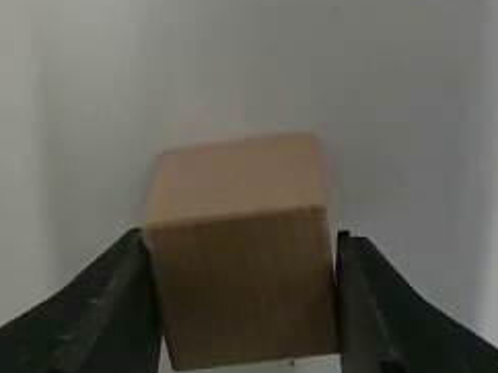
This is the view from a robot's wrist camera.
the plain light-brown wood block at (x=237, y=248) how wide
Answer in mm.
29 millimetres.

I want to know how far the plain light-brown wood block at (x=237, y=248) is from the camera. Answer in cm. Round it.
13 centimetres.

